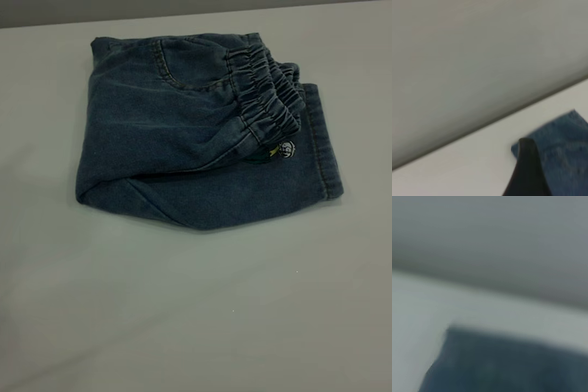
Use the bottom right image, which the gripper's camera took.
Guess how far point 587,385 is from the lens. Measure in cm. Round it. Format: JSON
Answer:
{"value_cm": 78}
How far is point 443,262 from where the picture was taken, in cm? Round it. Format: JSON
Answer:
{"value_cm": 100}
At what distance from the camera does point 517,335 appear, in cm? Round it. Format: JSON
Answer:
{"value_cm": 86}
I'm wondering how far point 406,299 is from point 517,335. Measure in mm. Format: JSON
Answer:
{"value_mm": 200}
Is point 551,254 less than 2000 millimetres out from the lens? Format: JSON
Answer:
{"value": true}
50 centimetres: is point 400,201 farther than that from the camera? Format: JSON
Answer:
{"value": true}
